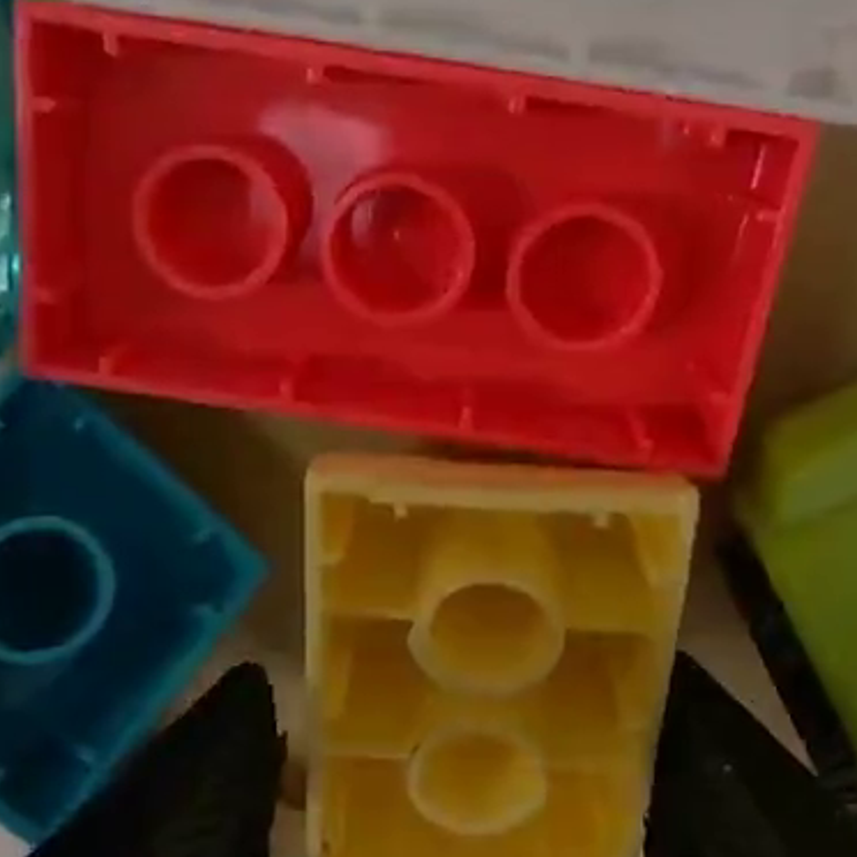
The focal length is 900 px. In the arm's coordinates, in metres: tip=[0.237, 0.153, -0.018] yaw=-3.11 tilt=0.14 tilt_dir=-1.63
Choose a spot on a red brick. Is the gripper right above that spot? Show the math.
Red brick: pixel (397, 243)
Spot straight below the gripper: (462, 706)
Gap right in the picture ≈ -0.005 m
Gap up in the picture ≈ 0.049 m
Picture right, in the arm's axes = (cos(yaw), sin(yaw)) = (cos(-3.11), sin(-3.11)) = (-1.000, -0.032)
Picture up, in the arm's axes = (-sin(yaw), cos(yaw)) = (0.032, -1.000)
Move = gap right × picture right + gap up × picture up = -0.005 × (-1.000, -0.032) + 0.049 × (0.032, -1.000) = (0.007, -0.049) m
Goal = tip + move = (0.237, 0.153) + (0.007, -0.049) = (0.244, 0.104) m
Distance to move = √(0.007² + (-0.049)²) = 0.049 m
Lined up (within 0.02 m)? 0.049 ≥ 0.02, so no
